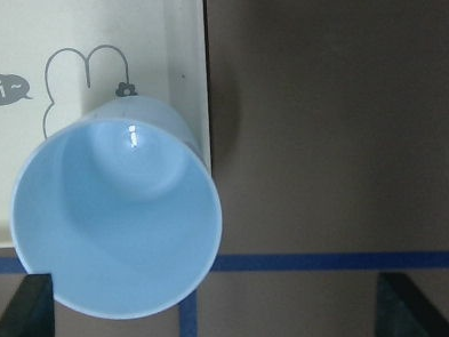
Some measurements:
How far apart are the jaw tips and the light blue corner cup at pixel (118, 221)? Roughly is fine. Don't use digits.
Ten centimetres.
